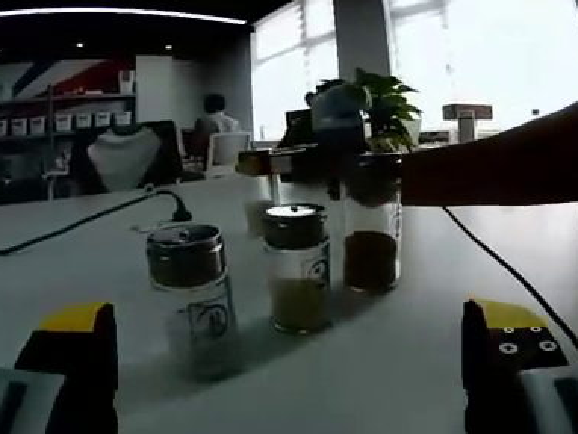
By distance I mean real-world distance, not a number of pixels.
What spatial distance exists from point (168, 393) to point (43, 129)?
5039 millimetres

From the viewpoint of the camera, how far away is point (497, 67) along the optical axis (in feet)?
5.86

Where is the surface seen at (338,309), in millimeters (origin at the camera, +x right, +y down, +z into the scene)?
(39, 76, 251)

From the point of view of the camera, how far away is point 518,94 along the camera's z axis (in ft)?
5.65

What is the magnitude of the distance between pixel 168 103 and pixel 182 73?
61.7cm

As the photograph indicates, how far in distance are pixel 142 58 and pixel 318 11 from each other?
3.11m

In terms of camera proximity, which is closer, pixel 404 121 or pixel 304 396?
pixel 304 396

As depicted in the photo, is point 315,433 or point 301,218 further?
point 301,218

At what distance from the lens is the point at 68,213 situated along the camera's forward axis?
0.63 m

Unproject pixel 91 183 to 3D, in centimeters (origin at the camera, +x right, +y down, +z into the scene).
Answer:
(-74.5, -9.9, 103.1)

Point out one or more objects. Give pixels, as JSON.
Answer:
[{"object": "potted plant", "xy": [379, 109]}, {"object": "black cable", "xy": [52, 235]}]

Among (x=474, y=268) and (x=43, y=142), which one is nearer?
(x=474, y=268)

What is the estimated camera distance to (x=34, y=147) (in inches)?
135.78

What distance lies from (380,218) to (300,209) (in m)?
0.08

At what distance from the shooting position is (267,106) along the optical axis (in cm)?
406.5

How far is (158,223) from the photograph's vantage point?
551 mm

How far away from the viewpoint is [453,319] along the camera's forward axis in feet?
0.69

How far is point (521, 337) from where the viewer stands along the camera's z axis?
0.07 metres
